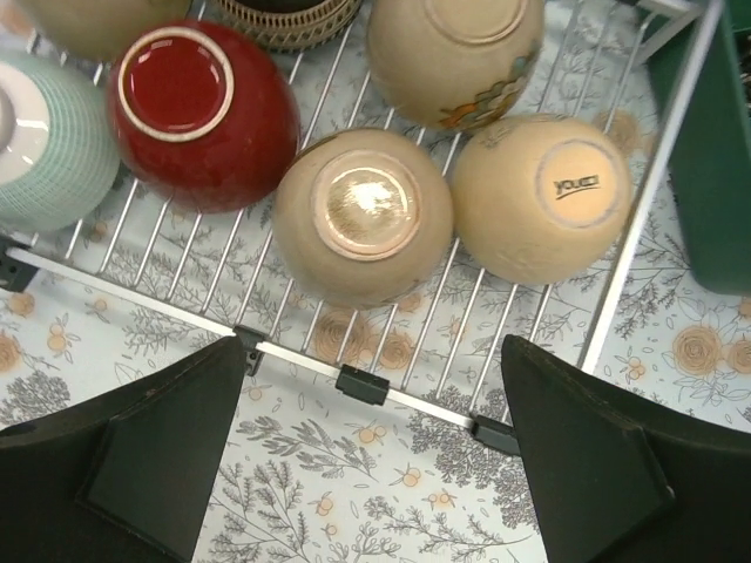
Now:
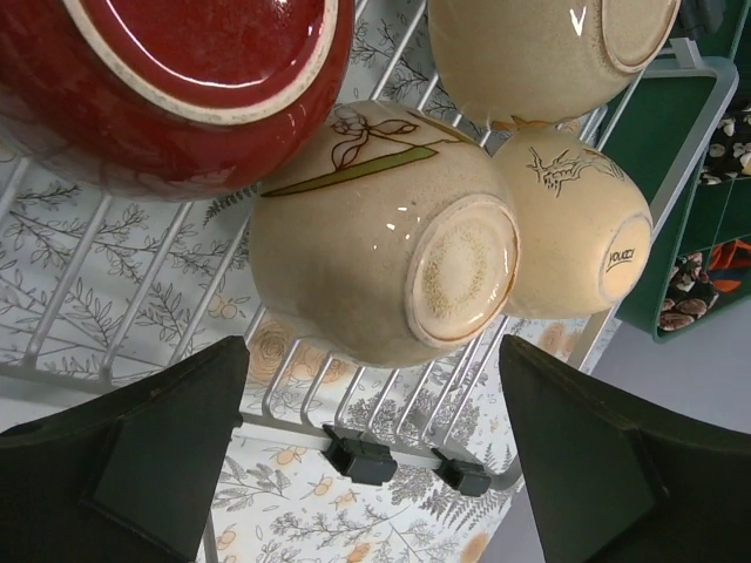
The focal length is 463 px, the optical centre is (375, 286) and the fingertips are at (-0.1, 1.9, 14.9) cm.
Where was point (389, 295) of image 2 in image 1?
[305, 223]
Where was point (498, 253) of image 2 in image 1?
[396, 189]
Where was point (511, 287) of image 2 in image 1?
[419, 213]
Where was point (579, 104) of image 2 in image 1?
[473, 80]
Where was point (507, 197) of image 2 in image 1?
[398, 151]
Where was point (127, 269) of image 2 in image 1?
[237, 275]
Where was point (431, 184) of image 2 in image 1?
[326, 152]
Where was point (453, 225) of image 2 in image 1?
[341, 172]
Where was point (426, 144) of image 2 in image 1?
[332, 135]
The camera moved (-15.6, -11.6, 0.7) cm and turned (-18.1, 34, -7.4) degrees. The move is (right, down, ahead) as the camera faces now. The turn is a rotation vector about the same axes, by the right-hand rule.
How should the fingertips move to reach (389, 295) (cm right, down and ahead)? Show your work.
Same point in image 1: (305, 223)
Lens distortion: small
Without the rotation = (305, 223) rotated by (18.1, -34, 7.4) degrees = (-62, -37)
Disparity in x = -62 − 389 = -451 px
Pixels from centre = -62 − 375 = -437 px
Depth = (focal length × move right − pixels from centre × move ahead) / disparity = (463 × (-15.6) − (-437) × 0.7) / (-451) = (-7222.8 − (-305.9)) / (-451) = -6916.9 / (-451) = 15.3 cm
Right of the camera = (x − centre x) × depth / focal length = (389 − 375) × 15.3 / 463 = 0.5 cm
Down from the camera = (y − centre y) × depth / focal length = (295 − 286) × 15.3 / 463 = 0.3 cm
From the fingertips = (right, down, depth) − fingertips = (0.5, 0.3, 15.3) − (-0.1, 1.9, 14.9) = (0.6, -1.6, 0.4) cm
Between the fingers? maybe
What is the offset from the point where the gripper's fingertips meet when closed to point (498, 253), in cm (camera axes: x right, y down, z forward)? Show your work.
Same point in image 1: (396, 189)
Lens distortion: small
Without the rotation = (396, 189) rotated by (18.1, -34, 7.4) degrees = (101, -36)
Disparity in x = 101 − 498 = -397 px
Pixels from centre = 101 − 375 = -274 px
Depth = (focal length × move right − pixels from centre × move ahead) / disparity = (463 × (-15.6) − (-274) × 0.7) / (-397) = (-7222.8 − (-191.8)) / (-397) = -7031 / (-397) = 17.7 cm
Right of the camera = (x − centre x) × depth / focal length = (498 − 375) × 17.7 / 463 = 4.7 cm
Down from the camera = (y − centre y) × depth / focal length = (253 − 286) × 17.7 / 463 = -1.3 cm
From the fingertips = (right, down, depth) − fingertips = (4.7, -1.3, 17.7) − (-0.1, 1.9, 14.9) = (4.8, -3.2, 2.8) cm
Between the fingers? no
